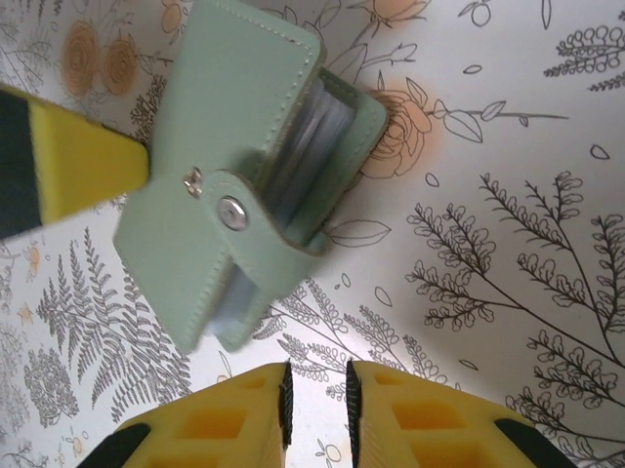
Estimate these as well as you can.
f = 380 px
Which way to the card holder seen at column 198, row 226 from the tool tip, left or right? left
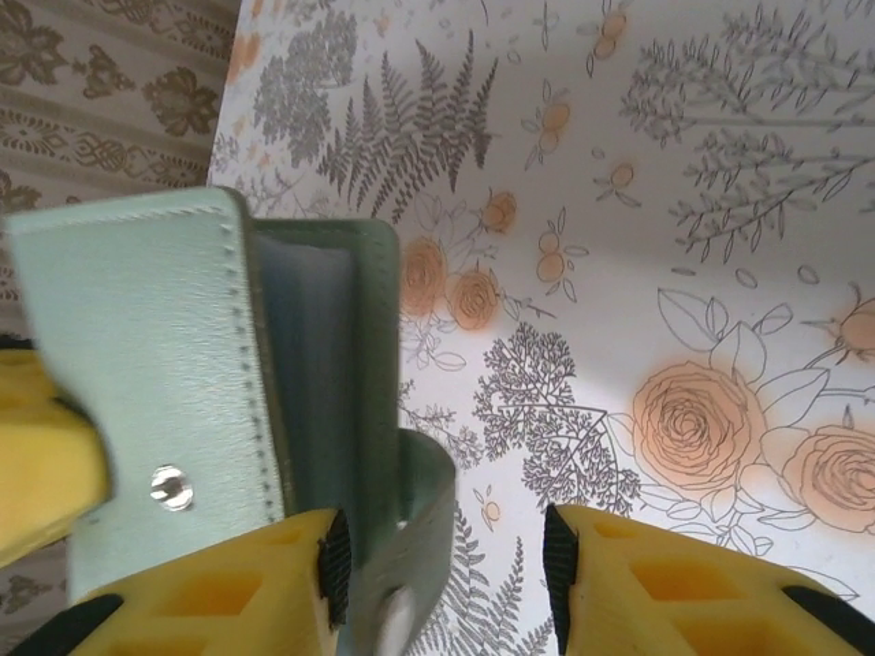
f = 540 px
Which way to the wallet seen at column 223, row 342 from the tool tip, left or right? left
